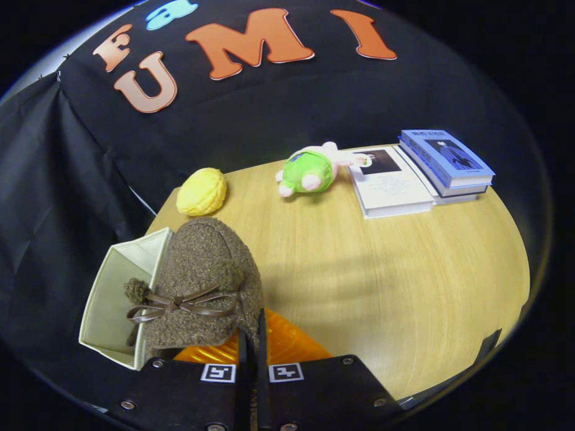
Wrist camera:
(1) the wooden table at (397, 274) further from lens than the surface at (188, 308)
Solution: yes
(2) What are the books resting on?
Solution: The books are resting on the wooden table.
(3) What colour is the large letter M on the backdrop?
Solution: Orange
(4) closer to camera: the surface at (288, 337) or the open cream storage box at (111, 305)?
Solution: Looks like the surface at (288, 337).
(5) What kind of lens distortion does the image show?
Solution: Wide-angle fisheye distortion with dark corners
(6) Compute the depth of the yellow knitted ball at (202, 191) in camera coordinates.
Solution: Close to 52.3 centimetres.
